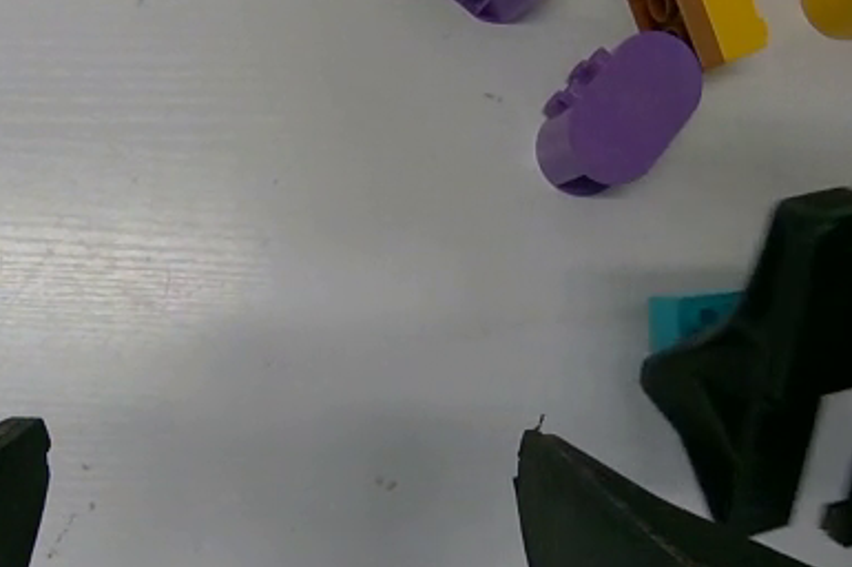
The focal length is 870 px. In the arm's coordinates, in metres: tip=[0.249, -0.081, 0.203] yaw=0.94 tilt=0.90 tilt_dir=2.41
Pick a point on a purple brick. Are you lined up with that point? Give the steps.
Purple brick: at (629, 98)
Where the gripper would land, going straight down: (235, 397)
Error right in the picture ~ 0.144 m
Error up in the picture ~ 0.113 m
Picture right, in the arm's axes = (cos(yaw), sin(yaw)) = (cos(0.94), sin(0.94)) = (0.590, 0.808)
Picture up, in the arm's axes = (-sin(yaw), cos(yaw)) = (-0.808, 0.590)
Move = error right * picture right + error up * picture up = 0.144 * (0.590, 0.808) + 0.113 * (-0.808, 0.590) = (-0.006, 0.183) m
Target = tip + move = (0.249, -0.081) + (-0.006, 0.183) = (0.243, 0.102) m
Length of the move = sqrt((-0.006)**2 + 0.183**2) = 0.183 m
Lined up (within 0.02 m)? 0.183 >= 0.02, so no
